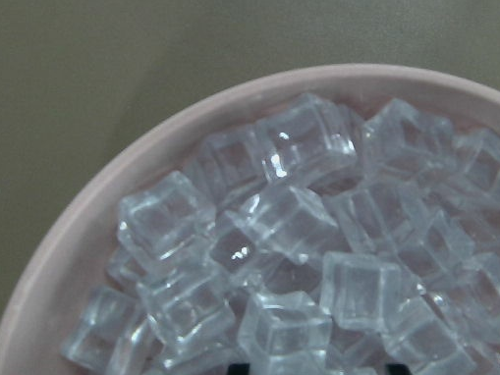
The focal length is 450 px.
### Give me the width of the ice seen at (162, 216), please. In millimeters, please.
32 millimeters

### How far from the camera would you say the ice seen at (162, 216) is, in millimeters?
161 millimeters

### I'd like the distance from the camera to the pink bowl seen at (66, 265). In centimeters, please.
15.9 centimeters

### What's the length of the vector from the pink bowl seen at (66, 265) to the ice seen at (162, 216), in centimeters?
3.7 centimeters

